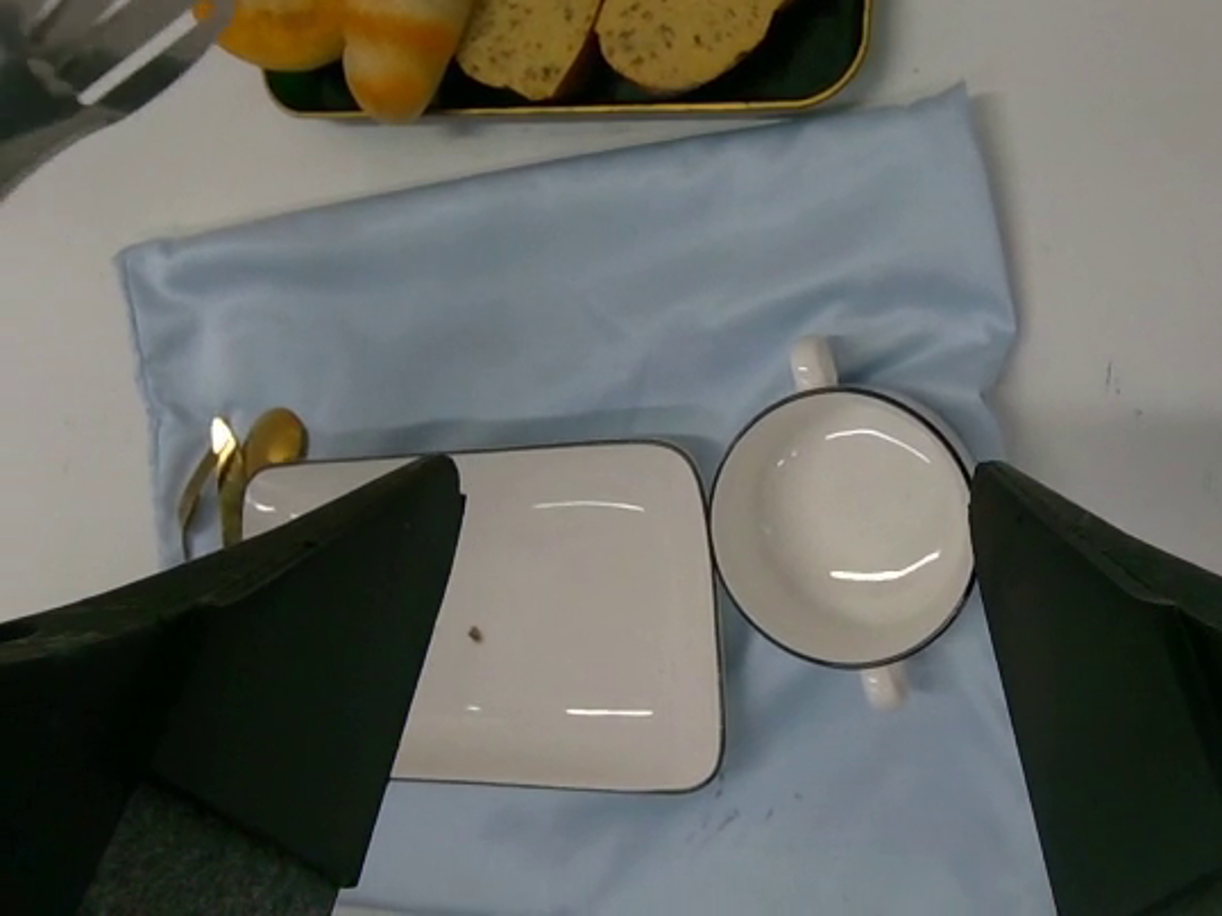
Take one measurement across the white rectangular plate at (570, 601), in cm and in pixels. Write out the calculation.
True span ≈ 15.2 cm
Opposite edges: (558, 447), (558, 785)
Span in the image = 785 − 447 = 338 px
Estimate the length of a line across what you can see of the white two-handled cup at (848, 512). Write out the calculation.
True span ≈ 10.6 cm
Opposite edges: (809, 661), (880, 396)
Span in the image = √((880 − 809)² + (661 − 396)²) = 274 px
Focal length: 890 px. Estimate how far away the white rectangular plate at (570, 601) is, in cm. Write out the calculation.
Distance from the camera = focal length × true span ÷ span in the image = 890 × 15.2 ÷ 338 = 40.0 cm
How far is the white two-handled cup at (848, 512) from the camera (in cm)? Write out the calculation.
Distance from the camera = focal length × true span ÷ span in the image = 890 × 10.6 ÷ 274 = 34.4 cm
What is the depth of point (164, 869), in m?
0.079
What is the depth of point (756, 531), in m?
0.366
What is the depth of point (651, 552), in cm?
39.1
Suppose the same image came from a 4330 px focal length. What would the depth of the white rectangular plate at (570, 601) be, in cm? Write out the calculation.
Distance from the camera = focal length × true span ÷ span in the image = 4330 × 15.2 ÷ 338 = 194.7 cm
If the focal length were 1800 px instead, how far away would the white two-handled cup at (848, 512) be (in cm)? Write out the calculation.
Distance from the camera = focal length × true span ÷ span in the image = 1800 × 10.6 ÷ 274 = 69.6 cm
